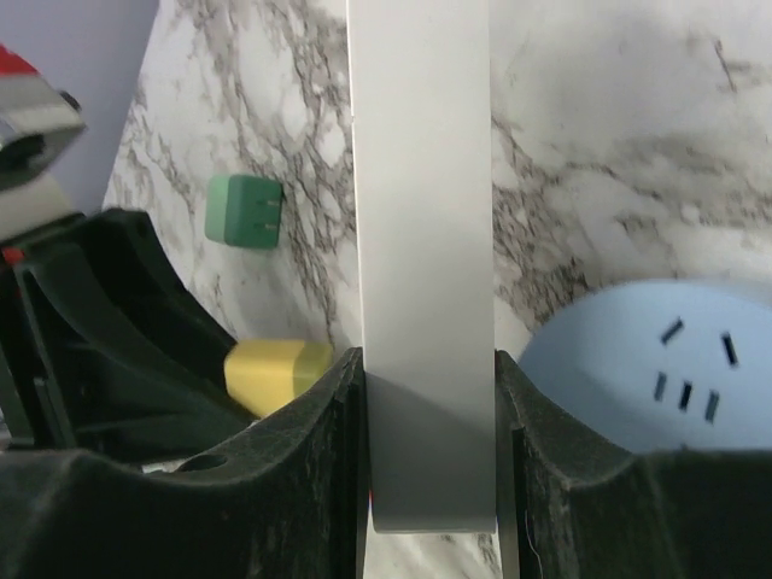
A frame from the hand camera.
(1) Sweeping sideways from the photo's centre, which direction gets you to the edge without ever passing the teal plug at (x=244, y=196), left or right?
Solution: right
(2) In a left-to-right mirrored copy of this picture, which half holds the teal plug at (x=244, y=196): left or right?
Solution: right
